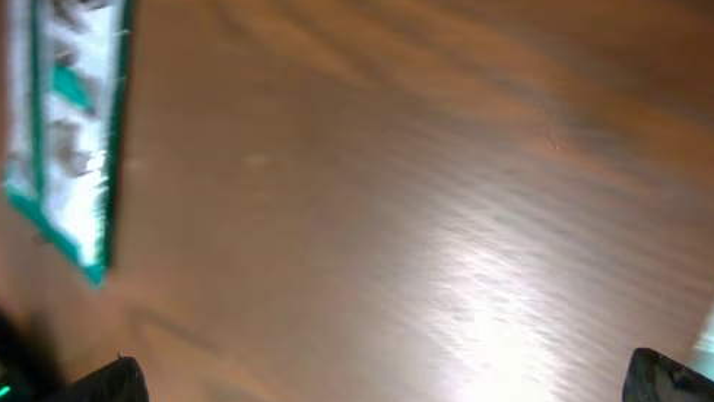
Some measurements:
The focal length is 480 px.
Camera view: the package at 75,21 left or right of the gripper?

Left.

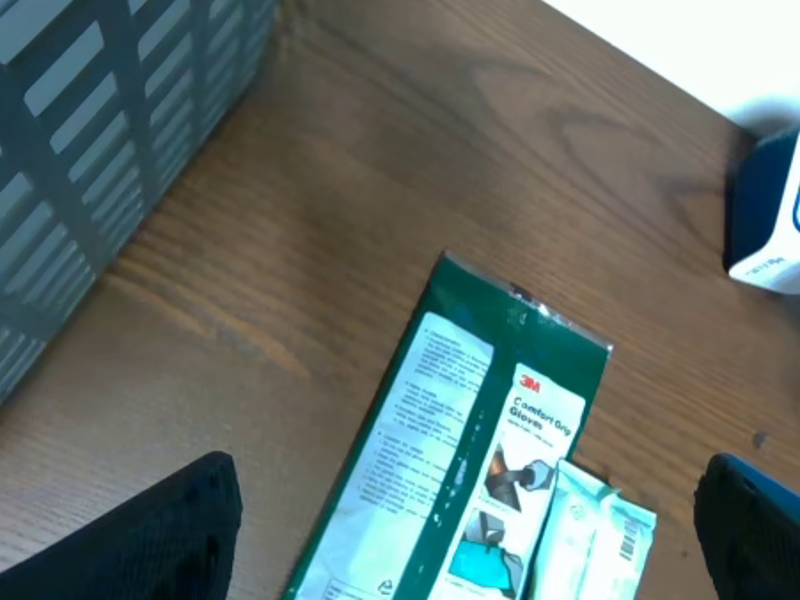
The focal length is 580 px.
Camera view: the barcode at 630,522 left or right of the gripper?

Right.

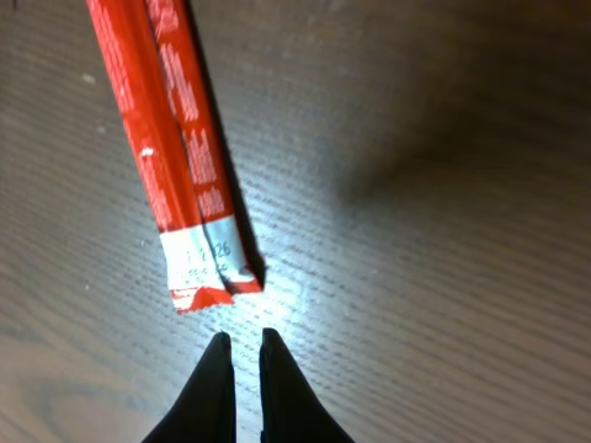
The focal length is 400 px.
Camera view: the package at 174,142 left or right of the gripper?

Left.

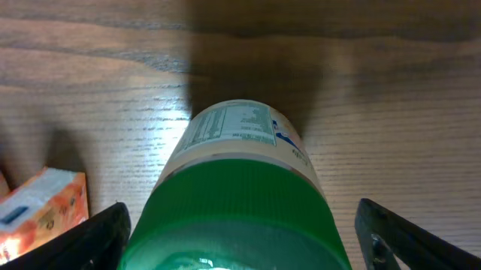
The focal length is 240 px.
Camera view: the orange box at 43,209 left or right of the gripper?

Left.

